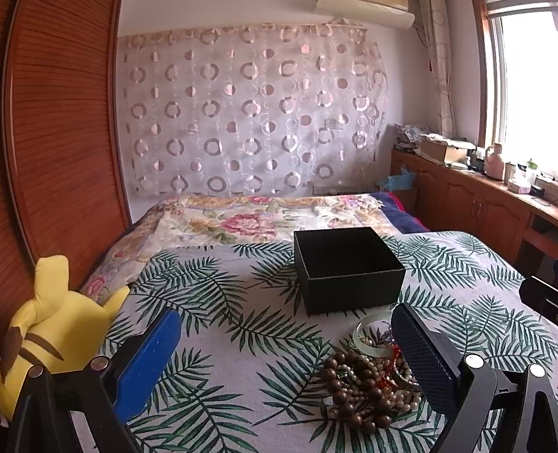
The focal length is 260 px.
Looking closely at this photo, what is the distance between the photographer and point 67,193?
745mm

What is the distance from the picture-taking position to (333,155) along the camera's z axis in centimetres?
219.4

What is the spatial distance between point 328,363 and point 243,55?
7.237 feet

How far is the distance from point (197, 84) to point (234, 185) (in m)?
0.94

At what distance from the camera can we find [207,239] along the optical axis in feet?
3.61

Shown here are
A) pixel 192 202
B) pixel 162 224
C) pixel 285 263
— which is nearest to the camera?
pixel 285 263

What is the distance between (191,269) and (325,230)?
0.23 metres

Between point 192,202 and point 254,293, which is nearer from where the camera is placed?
point 254,293

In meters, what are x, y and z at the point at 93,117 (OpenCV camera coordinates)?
(-0.828, -0.491, 0.877)

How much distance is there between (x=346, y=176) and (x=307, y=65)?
3.403 ft

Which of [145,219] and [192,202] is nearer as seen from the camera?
[145,219]

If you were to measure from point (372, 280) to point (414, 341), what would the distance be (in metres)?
0.22

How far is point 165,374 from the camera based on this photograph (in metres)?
0.23

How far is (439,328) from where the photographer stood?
26.9cm

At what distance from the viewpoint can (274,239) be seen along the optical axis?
1.11 metres

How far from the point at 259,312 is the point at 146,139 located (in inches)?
84.74

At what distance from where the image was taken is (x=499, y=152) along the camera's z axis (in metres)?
1.20

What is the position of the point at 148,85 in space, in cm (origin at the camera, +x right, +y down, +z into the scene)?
(-109.4, -118.6, 176.8)

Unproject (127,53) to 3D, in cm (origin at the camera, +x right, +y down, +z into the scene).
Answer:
(-131.1, -149.2, 160.8)

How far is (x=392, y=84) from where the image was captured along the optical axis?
197.3 cm

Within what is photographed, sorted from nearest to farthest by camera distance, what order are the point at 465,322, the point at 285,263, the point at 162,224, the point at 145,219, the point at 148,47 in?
the point at 465,322
the point at 285,263
the point at 162,224
the point at 145,219
the point at 148,47

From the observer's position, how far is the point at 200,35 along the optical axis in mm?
1663

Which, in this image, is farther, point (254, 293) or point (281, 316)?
point (254, 293)
